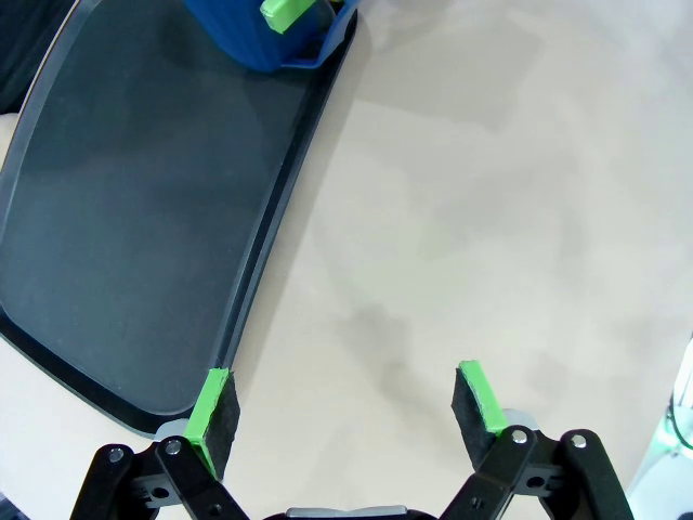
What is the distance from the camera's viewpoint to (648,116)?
0.209 m

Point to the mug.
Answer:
(250, 37)

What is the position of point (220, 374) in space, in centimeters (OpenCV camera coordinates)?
(-4.3, 3.7, 12.8)

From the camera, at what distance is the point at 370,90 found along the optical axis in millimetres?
225

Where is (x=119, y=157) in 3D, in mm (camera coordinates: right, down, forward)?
(-158, -77, 236)

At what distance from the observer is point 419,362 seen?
0.729ft

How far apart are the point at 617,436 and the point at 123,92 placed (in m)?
0.434

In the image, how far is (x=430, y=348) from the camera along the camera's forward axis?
8.73 inches

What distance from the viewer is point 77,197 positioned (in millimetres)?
238

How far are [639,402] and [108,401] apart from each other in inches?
14.70

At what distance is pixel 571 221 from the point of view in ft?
0.706

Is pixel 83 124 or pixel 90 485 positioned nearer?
pixel 90 485

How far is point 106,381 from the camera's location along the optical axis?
234 mm

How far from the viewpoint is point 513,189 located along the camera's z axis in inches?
8.59

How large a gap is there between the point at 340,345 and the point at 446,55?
0.194m

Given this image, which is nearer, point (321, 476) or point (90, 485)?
point (90, 485)

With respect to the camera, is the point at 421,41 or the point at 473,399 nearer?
the point at 473,399

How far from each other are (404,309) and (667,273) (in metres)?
0.194
